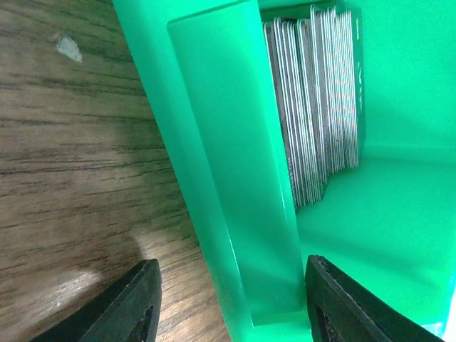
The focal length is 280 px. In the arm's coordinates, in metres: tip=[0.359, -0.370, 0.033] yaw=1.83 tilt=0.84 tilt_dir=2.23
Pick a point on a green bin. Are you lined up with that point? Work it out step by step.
Green bin: at (382, 224)
Going straight down, the gripper lands at: (232, 275)
Gap right in the picture ≈ 0.068 m
Gap up in the picture ≈ 0.008 m
Picture right, in the arm's axes = (cos(yaw), sin(yaw)) = (cos(1.83), sin(1.83)) = (-0.256, 0.967)
Picture up, in the arm's axes = (-sin(yaw), cos(yaw)) = (-0.967, -0.256)
Move = gap right × picture right + gap up × picture up = 0.068 × (-0.256, 0.967) + 0.008 × (-0.967, -0.256) = (-0.025, 0.064) m
New position = tip + move = (0.359, -0.370) + (-0.025, 0.064) = (0.334, -0.306) m
Length of the move = √((-0.025)² + 0.064²) = 0.069 m
Lined up (within 0.02 m)? 0.069 ≥ 0.02, so no
